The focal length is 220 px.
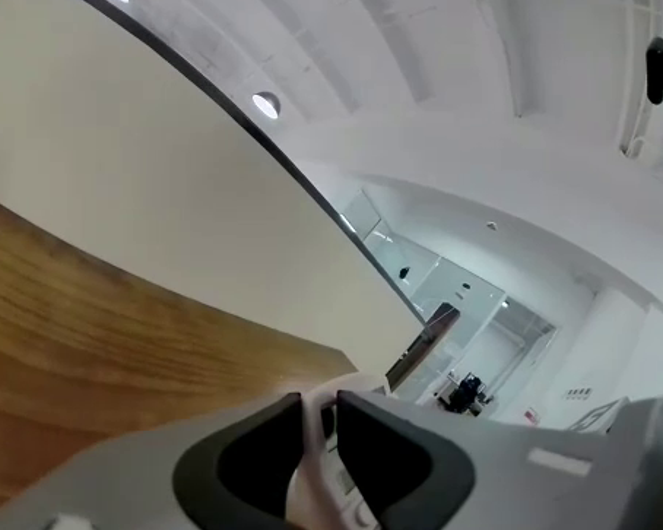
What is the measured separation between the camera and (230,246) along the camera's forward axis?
32.1cm

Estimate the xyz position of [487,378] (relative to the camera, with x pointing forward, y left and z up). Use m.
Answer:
(3.266, -2.902, -2.042)

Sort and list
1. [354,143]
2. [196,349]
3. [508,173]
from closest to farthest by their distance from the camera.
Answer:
[196,349] < [508,173] < [354,143]

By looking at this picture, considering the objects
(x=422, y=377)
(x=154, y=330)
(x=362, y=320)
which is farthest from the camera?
(x=422, y=377)

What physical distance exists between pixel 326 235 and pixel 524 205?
214.1 cm

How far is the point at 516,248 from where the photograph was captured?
2.86 metres

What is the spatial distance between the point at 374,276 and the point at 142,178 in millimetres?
515

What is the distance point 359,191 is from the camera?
3.80 m

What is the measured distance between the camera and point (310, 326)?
0.51 m

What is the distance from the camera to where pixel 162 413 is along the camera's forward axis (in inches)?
5.15

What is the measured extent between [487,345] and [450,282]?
1527 millimetres

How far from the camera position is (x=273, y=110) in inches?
122.69

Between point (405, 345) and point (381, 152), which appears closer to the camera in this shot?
point (405, 345)

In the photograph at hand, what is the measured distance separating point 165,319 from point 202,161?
8.14 inches

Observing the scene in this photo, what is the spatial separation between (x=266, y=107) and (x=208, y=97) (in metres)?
3.84

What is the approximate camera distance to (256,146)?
0.28 meters

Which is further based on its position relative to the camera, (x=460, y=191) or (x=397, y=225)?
(x=397, y=225)

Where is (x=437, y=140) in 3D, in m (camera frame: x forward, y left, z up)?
(2.461, -1.311, 1.571)

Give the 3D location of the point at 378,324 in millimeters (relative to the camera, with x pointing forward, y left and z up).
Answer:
(712, -160, -200)

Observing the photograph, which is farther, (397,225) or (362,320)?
(397,225)

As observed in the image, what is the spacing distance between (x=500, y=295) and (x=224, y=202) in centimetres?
382.5

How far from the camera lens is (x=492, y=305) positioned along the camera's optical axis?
114.20 inches

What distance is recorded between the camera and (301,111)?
4330 mm
